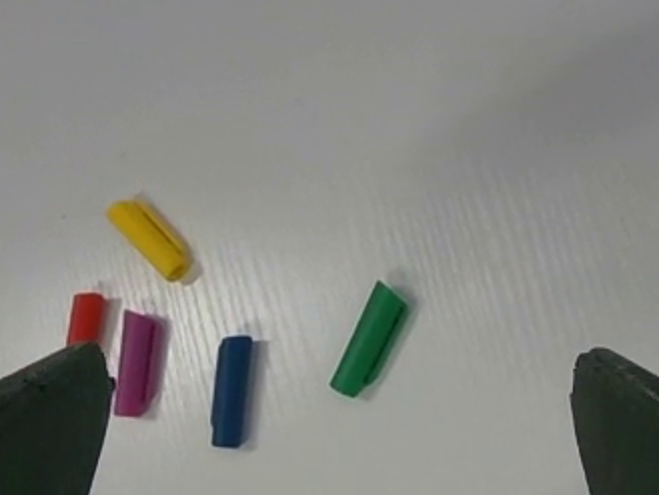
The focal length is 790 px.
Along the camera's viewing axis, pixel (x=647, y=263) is 258 millimetres out.
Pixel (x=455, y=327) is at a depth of 277 millimetres.
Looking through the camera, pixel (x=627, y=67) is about 274 millimetres away.
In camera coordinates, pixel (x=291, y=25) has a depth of 327 millimetres.
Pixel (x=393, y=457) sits 276 millimetres from the camera.
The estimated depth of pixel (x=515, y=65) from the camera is 289 millimetres.
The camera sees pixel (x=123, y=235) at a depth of 335 millimetres.
